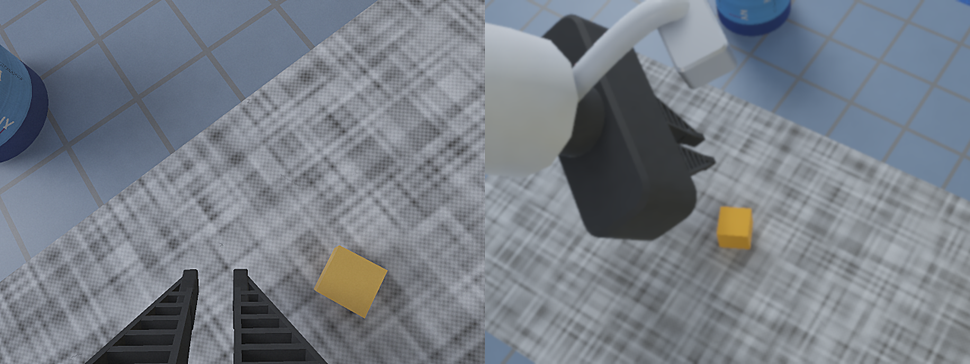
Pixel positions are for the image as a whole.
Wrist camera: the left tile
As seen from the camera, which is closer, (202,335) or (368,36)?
(202,335)

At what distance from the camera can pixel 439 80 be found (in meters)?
0.201

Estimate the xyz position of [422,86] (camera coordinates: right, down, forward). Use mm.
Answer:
(93, -49, 201)

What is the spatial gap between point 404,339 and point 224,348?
82 millimetres

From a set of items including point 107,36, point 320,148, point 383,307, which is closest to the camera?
point 383,307

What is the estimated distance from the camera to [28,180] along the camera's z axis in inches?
8.59

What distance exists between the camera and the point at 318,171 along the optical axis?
198mm

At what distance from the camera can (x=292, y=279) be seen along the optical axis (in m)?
0.188

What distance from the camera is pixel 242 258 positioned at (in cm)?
19.3

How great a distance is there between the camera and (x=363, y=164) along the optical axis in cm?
19.6

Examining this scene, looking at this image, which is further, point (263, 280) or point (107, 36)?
point (107, 36)

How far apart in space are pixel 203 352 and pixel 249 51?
0.521ft

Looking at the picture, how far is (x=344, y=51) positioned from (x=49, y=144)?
0.564ft

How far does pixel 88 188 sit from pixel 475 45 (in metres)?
0.217

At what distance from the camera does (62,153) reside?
21.9cm

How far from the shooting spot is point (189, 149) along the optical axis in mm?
210

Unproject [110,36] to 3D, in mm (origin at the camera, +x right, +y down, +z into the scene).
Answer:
(-79, -86, 233)

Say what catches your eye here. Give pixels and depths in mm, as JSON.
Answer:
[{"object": "block", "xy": [350, 280], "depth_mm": 164}]
